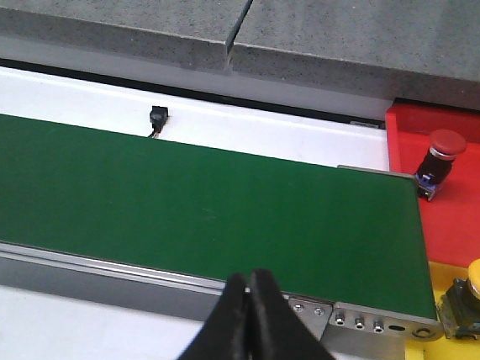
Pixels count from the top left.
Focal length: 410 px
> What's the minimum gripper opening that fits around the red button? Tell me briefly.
To fit around the red button, the fingers should spread 1.4 inches.
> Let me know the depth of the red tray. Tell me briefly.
The distance from the camera to the red tray is 18.3 inches.
